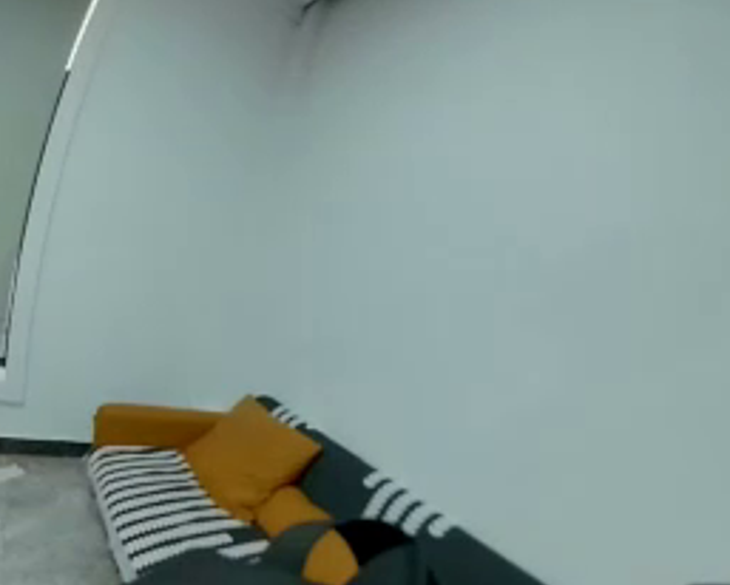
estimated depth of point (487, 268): 114.0 cm.
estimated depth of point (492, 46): 135.4 cm.
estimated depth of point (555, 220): 103.7 cm.
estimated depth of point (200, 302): 214.9 cm.
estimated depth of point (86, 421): 184.9 cm.
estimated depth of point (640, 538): 65.6 cm.
